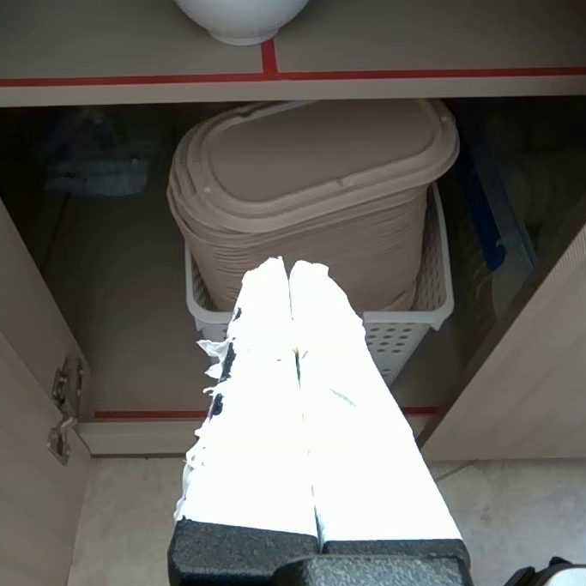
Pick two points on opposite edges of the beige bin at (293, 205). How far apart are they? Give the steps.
Physical span ≈ 23.0 cm
Edges: (170, 205), (425, 205)
Span in the image = 425 − 170 = 255 px
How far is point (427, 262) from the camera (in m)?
0.606
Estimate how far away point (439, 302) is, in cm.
55.1
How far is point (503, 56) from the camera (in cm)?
38.2
